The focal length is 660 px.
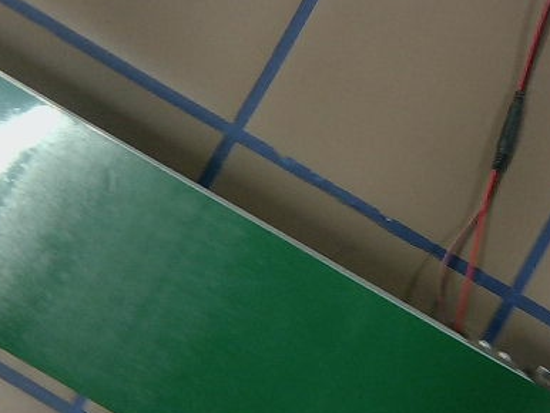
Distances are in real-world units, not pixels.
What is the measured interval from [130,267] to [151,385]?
0.247ft

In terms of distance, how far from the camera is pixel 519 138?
0.460 metres

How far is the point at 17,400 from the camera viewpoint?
0.508m

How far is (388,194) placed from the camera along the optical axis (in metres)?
0.472

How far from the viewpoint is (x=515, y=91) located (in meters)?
0.460

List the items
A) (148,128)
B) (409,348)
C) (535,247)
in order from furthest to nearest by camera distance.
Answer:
(148,128) > (535,247) > (409,348)

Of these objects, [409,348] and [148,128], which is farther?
[148,128]

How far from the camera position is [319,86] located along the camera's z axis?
0.476 meters

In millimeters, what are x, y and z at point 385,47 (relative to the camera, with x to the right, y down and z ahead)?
(80, -115, 470)

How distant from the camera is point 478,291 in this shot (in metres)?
0.466

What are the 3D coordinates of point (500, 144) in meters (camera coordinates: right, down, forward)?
(0.162, -0.045, 0.458)

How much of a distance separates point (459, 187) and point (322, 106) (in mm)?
115

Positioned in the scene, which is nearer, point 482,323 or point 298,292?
point 298,292

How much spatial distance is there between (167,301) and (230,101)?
15.3 cm

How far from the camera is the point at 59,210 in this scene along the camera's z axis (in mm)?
428

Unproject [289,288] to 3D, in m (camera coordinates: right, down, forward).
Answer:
(0.010, 0.051, 0.413)

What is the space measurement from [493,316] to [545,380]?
72 mm

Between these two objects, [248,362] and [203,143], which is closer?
[248,362]

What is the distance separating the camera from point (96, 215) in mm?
425

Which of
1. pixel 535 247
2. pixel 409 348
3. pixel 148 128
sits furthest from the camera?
pixel 148 128

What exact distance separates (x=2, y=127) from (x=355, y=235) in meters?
0.242

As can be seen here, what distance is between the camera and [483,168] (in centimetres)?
46.4

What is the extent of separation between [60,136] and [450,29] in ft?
0.902
